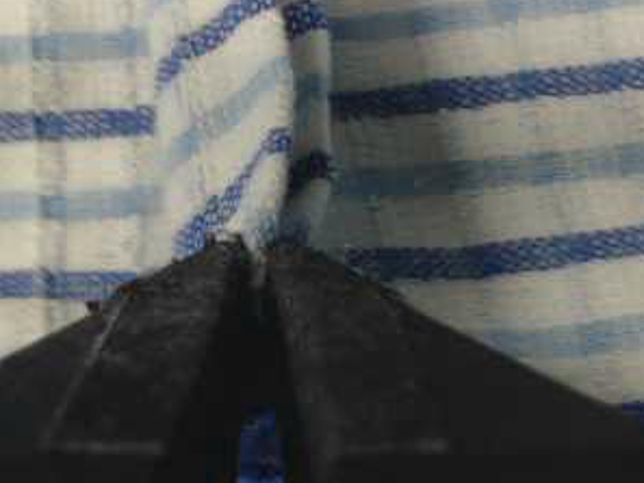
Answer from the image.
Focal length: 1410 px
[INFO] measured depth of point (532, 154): 216 millimeters
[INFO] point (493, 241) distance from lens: 214 millimeters
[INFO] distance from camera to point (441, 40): 220 millimeters
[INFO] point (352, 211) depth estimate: 216 millimeters
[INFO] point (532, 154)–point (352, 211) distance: 29 millimeters
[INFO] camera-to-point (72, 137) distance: 218 millimeters
